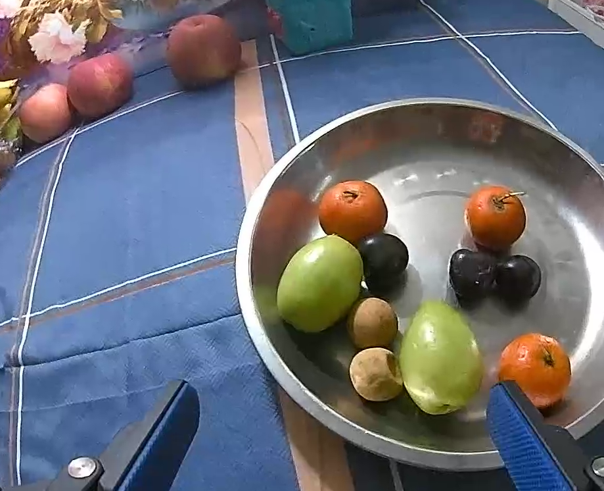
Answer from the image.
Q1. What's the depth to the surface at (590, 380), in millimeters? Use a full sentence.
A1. Seen from the camera, the surface at (590, 380) lies at a depth of 150 mm.

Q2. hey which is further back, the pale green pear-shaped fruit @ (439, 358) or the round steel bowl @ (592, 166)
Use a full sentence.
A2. Looking at the pale green pear-shaped fruit @ (439, 358) and the round steel bowl @ (592, 166), the one further back is the round steel bowl.

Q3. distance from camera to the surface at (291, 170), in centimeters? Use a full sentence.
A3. The camera sees the surface at (291, 170) at a depth of 24.3 cm.

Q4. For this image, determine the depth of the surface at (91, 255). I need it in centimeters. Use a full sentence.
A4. The estimated depth of the surface at (91, 255) from the camera is 27.4 cm.

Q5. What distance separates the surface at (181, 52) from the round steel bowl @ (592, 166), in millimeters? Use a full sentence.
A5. As the crow flies, the surface at (181, 52) to the round steel bowl @ (592, 166) is 356 mm.

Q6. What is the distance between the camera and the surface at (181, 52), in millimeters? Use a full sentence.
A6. The surface at (181, 52) appears at a camera distance of 346 mm.

